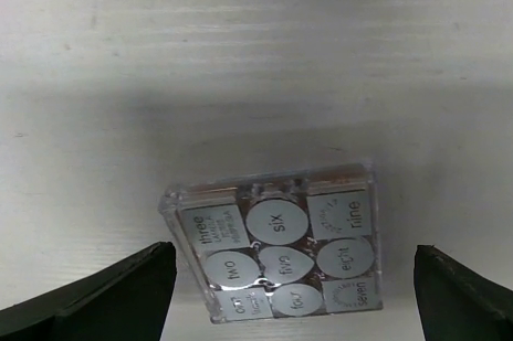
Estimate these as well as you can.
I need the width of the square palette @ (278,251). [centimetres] 6.7 cm
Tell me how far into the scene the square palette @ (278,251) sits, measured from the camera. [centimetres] 14.8 cm
